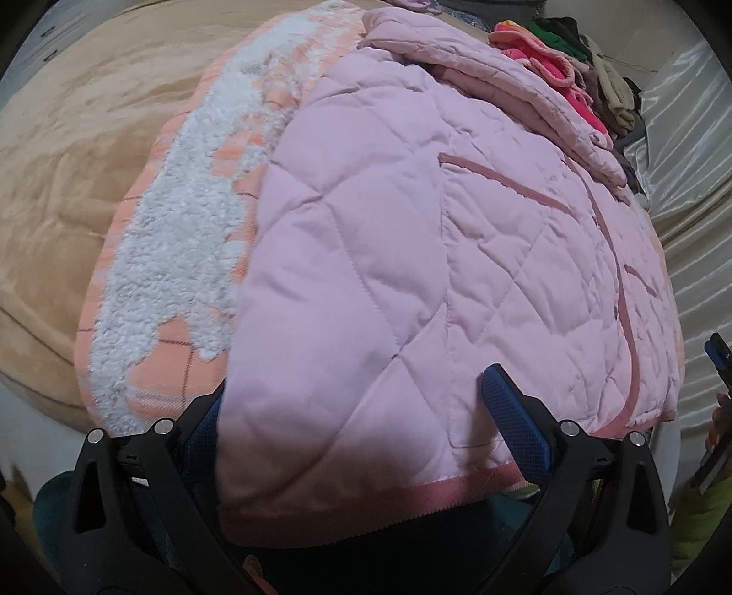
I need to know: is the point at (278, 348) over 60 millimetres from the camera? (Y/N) Y.
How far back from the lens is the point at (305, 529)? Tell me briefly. 69 millimetres, roughly.
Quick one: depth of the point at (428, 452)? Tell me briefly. 89 millimetres, roughly.
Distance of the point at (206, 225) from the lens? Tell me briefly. Close to 118 millimetres.
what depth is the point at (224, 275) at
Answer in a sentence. I'd estimate 114 millimetres.
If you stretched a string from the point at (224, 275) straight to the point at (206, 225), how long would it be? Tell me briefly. 29 millimetres or so.
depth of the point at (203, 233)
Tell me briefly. Roughly 116 millimetres.
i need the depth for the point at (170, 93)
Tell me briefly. Close to 150 millimetres.
